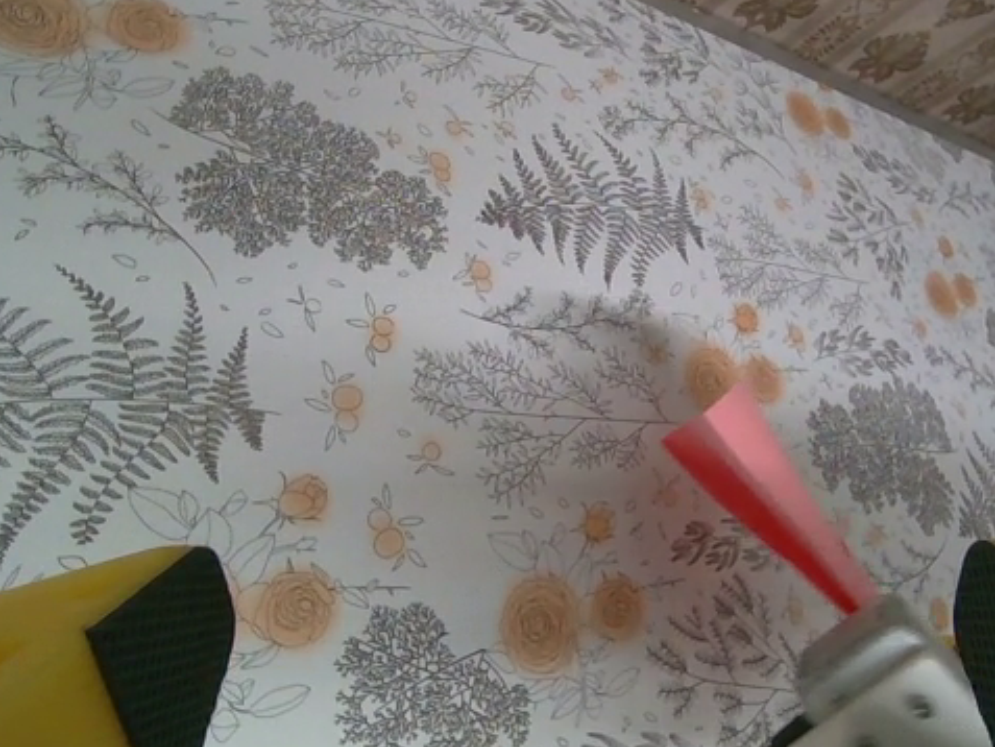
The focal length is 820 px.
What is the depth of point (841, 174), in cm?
62.9
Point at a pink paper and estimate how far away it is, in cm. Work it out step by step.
Position in the image: (729, 449)
Endpoints: (705, 414), (824, 593)
Size in pixels = √((824 - 705)² + (593 - 414)²) = 215 px
Actual size ≈ 8.6 cm
Depth = focal length · actual size / size in pixels = 820 · 8.6 / 215 = 32.8 cm
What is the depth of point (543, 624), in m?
0.352
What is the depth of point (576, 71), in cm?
49.8
